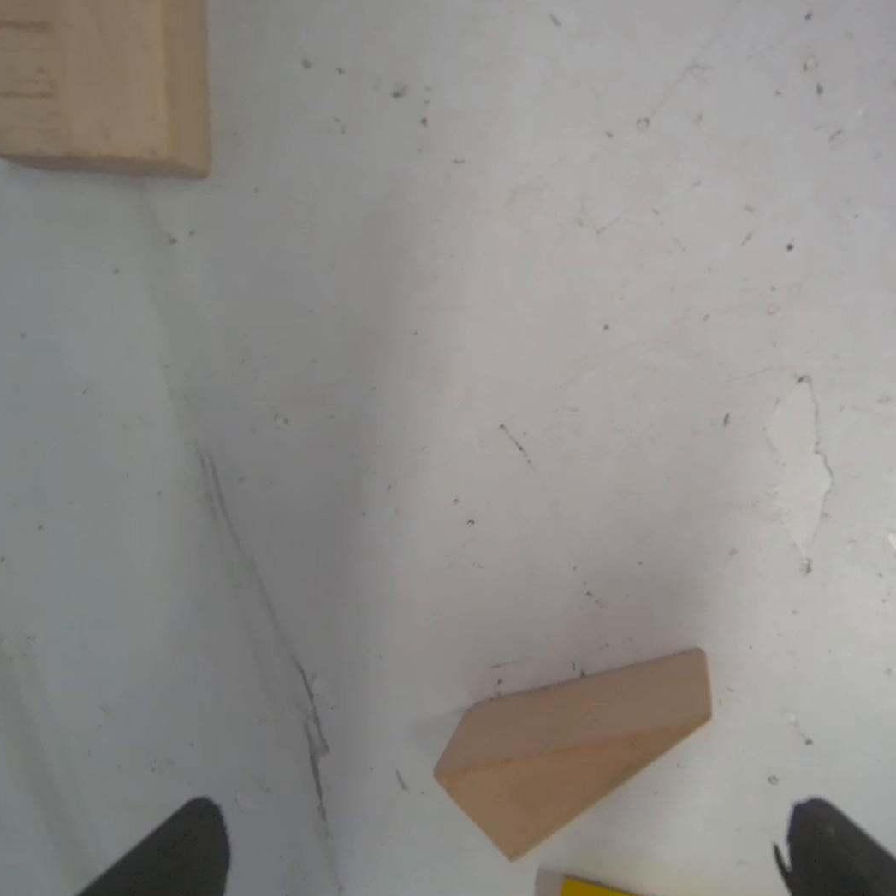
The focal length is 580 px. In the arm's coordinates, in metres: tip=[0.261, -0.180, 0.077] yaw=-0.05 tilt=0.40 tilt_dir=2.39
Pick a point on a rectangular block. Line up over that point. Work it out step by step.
Rectangular block: pixel (90, 73)
Spot straight below the gripper: (578, 677)
Offset right in the picture ≈ -0.118 m
Offset up in the picture ≈ 0.135 m
Picture right, in the arm's axes = (cos(yaw), sin(yaw)) = (cos(-0.05), sin(-0.05)) = (0.999, -0.050)
Picture up, in the arm's axes = (-sin(yaw), cos(yaw)) = (0.050, 0.999)
Move = offset right × picture right + offset up × picture up = -0.118 × (0.999, -0.050) + 0.135 × (0.050, 0.999) = (-0.111, 0.141) m
Goal = tip + move = (0.261, -0.180) + (-0.111, 0.141) = (0.150, -0.039) m
Distance to move = √((-0.111)² + 0.141²) = 0.179 m
Already lined up (within 0.02 m)? 0.179 ≥ 0.02, so no
